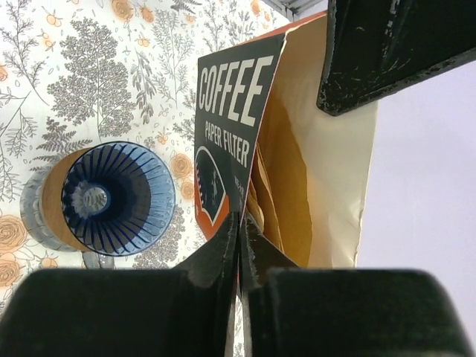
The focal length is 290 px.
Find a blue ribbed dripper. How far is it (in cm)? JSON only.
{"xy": [117, 195], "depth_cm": 30.0}
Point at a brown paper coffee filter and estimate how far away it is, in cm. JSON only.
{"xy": [283, 161], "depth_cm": 15.4}
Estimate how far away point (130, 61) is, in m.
0.414
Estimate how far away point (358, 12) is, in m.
0.101
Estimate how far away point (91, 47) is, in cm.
37.7
